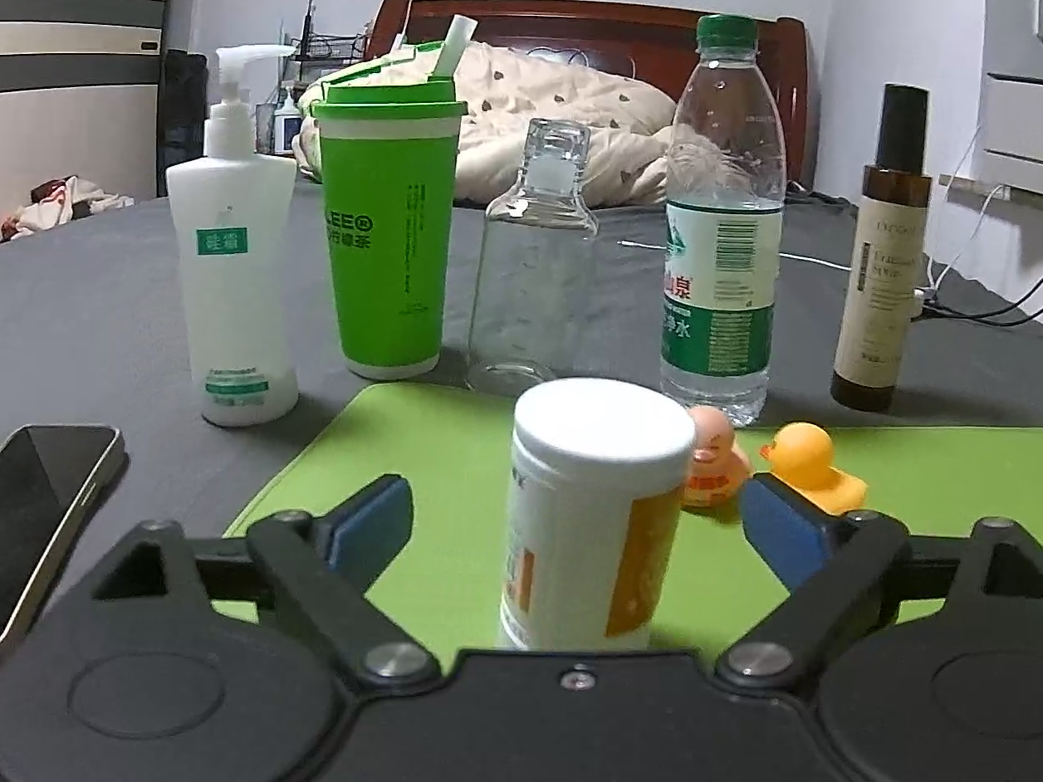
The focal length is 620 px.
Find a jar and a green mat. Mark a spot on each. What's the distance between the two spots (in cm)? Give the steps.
Jar: at (597, 510), depth ≈ 13.0 cm
Green mat: at (435, 427), depth ≈ 29.9 cm
Offset in the image plane ≈ 7.6 cm
Depth offset = 29.9 - 13.0 = 16.9 cm
Distance = sqrt(offset in the image plane^2 + depth offset^2) = sqrt(7.6^2 + 16.9^2) = 18.5 cm
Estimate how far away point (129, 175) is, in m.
1.90
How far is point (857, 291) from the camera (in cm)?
34.7
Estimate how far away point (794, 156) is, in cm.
180.5
